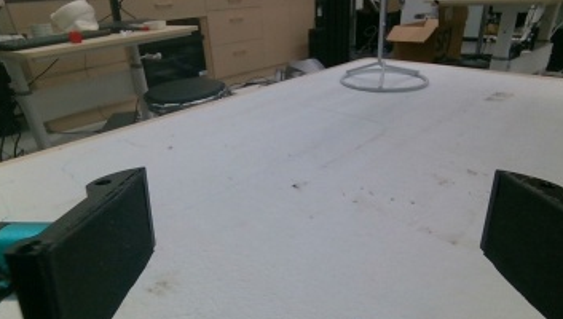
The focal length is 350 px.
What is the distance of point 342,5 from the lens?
174.7 centimetres

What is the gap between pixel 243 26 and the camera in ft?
9.69

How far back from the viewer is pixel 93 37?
4.685ft

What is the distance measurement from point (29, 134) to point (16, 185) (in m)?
2.37

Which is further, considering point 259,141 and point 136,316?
point 259,141

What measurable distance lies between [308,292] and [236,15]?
3.01m

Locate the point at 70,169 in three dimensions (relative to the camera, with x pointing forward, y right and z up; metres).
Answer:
(0.327, -0.200, -0.010)

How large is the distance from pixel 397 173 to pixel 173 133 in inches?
9.88

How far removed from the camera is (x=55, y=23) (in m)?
1.57

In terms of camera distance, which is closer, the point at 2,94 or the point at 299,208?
the point at 299,208

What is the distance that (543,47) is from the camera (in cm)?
220.3

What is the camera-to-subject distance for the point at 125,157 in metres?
0.34

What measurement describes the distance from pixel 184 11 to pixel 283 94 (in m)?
2.40

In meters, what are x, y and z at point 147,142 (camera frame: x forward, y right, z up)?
(0.376, -0.145, 0.018)

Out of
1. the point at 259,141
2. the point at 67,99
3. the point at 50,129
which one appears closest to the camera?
the point at 259,141

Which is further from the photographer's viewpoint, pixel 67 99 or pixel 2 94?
pixel 2 94

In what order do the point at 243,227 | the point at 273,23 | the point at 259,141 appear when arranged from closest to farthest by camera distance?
the point at 243,227 → the point at 259,141 → the point at 273,23

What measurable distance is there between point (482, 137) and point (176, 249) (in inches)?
12.11

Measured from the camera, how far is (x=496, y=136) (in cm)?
34.9

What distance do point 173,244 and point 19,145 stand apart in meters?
2.38

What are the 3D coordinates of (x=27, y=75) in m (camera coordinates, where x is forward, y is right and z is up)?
(1.491, -1.095, 0.361)

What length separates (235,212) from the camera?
0.25 meters

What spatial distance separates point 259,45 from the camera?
3120mm
